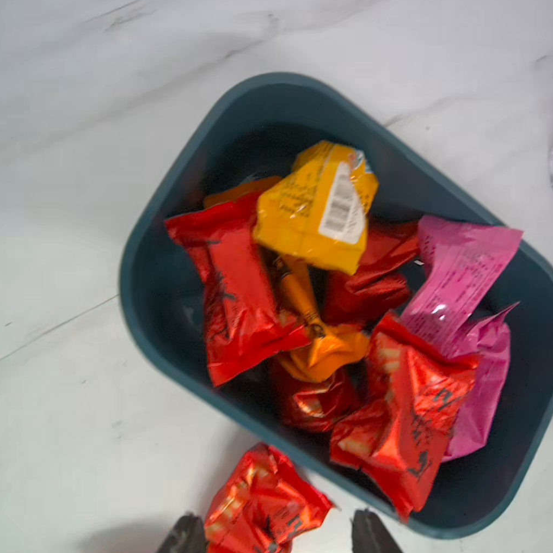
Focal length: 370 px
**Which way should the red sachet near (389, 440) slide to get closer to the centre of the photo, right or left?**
left

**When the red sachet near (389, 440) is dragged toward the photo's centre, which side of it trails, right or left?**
right

